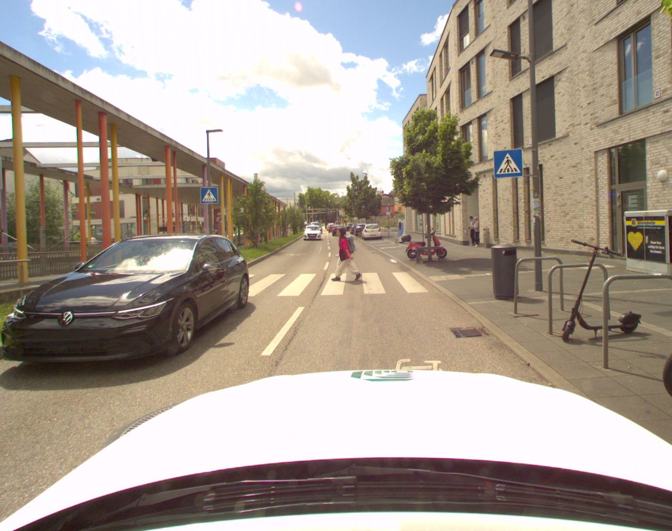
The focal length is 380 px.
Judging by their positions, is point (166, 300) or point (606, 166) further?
point (606, 166)

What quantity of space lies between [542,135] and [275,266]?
481 inches

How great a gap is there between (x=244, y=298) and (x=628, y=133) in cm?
1186

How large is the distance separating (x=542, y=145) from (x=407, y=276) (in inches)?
349

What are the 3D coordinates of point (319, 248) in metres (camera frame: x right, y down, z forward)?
(-0.98, -1.11, 25.53)

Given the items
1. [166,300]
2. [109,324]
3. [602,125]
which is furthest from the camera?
[602,125]

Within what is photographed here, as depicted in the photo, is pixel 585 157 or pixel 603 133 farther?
pixel 585 157

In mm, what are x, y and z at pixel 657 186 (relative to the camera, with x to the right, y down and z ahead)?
(9004, -2153, 9652)

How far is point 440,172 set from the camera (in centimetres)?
1348

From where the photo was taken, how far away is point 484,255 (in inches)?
628

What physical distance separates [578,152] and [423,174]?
5894 millimetres

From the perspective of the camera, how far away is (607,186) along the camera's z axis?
38.1 ft

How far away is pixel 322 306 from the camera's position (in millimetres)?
7584

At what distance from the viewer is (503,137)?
684 inches

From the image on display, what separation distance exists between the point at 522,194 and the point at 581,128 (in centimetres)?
416

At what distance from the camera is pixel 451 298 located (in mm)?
7867

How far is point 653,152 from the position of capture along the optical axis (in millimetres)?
9700

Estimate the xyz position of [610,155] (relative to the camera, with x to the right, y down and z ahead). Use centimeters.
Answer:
(902, -350, 1141)

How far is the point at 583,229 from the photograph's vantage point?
13.0 m

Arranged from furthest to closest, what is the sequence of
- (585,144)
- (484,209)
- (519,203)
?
(484,209)
(519,203)
(585,144)

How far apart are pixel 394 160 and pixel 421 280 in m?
6.36

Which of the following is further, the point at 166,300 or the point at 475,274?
the point at 475,274

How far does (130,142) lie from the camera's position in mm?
20578
